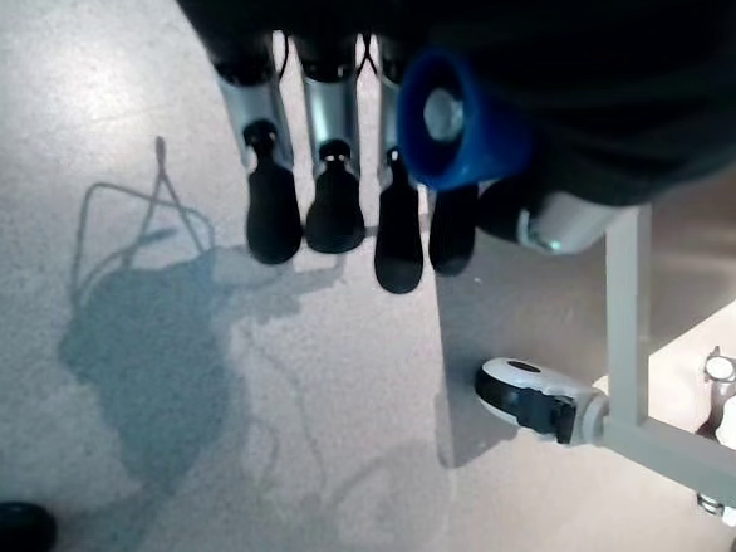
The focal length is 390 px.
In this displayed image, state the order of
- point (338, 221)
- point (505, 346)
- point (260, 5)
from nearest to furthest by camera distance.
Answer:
point (260, 5) → point (338, 221) → point (505, 346)

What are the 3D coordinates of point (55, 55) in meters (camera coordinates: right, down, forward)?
(-0.241, -0.169, 0.317)

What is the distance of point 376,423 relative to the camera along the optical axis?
496 millimetres

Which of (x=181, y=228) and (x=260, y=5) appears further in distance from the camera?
(x=181, y=228)

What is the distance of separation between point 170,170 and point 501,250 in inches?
17.24

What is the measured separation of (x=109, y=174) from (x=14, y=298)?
0.401 ft

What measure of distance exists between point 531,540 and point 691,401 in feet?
2.199

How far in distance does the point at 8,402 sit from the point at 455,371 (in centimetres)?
48.0

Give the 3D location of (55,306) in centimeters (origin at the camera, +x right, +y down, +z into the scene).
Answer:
(-25.4, 2.5, 32.7)

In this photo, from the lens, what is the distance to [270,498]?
1.420ft

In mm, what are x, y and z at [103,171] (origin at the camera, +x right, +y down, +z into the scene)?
(-219, -86, 338)

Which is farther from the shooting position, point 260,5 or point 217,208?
point 217,208

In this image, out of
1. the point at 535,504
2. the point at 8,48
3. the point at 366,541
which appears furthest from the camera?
the point at 535,504

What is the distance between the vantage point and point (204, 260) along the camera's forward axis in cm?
38.2

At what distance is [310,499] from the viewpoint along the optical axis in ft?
1.502

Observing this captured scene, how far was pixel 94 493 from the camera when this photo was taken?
1.146 ft

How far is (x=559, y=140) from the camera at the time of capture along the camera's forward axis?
67mm

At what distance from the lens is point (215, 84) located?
1.238 feet

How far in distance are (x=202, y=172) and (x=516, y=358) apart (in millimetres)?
516

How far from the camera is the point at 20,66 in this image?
1.007 ft

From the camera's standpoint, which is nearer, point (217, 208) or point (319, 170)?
point (319, 170)

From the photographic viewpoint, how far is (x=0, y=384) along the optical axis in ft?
1.026

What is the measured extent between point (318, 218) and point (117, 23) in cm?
34.3
